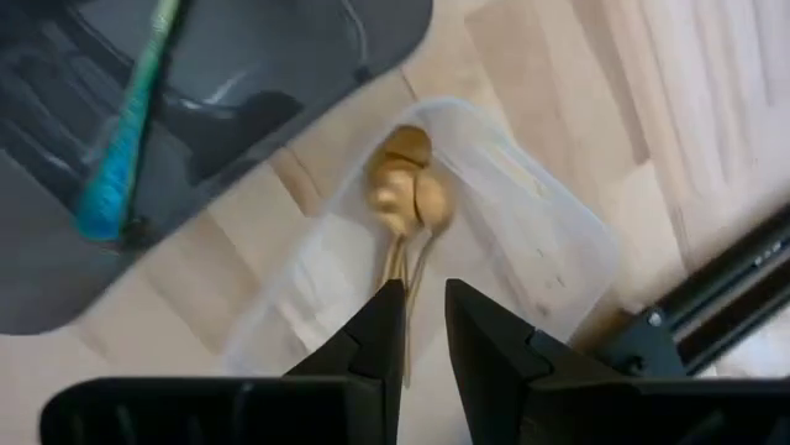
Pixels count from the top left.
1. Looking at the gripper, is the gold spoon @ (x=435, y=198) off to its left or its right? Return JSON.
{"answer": "right"}
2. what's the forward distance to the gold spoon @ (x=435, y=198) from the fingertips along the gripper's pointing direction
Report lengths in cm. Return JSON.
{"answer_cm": 12.7}
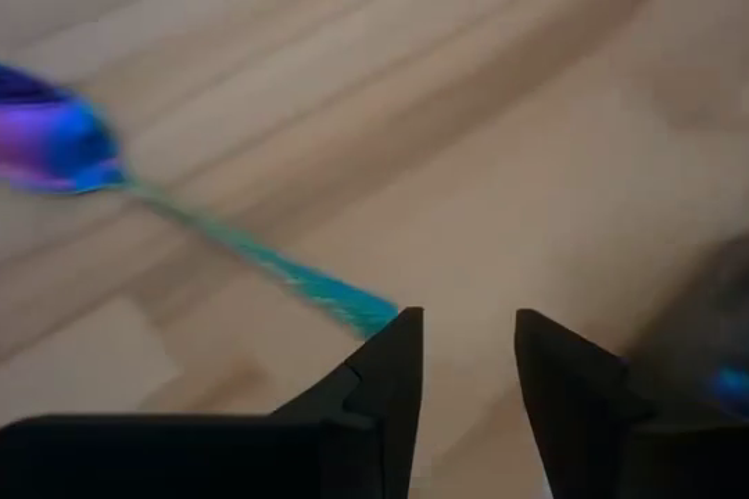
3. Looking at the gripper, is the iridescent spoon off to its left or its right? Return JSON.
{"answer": "left"}
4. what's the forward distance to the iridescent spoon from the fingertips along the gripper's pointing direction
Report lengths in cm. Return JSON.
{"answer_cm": 8.2}
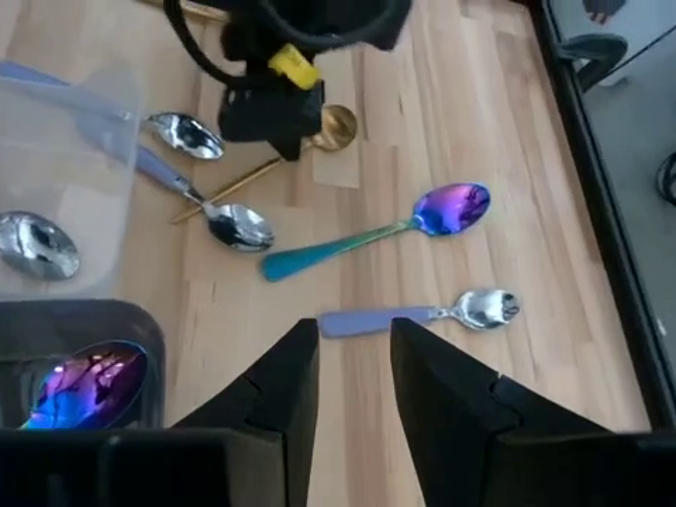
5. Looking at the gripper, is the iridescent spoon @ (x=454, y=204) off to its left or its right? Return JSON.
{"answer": "right"}
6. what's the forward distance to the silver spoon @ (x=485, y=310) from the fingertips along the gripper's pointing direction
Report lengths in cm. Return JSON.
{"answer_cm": 22.1}
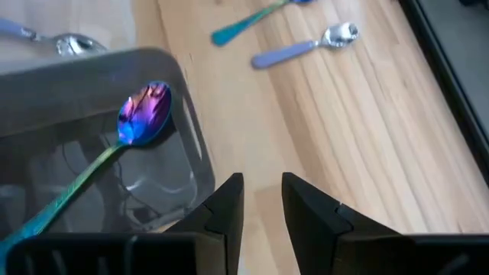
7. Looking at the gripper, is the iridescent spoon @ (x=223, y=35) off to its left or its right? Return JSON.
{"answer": "left"}
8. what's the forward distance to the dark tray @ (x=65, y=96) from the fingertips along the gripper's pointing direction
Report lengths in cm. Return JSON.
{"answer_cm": 11.8}
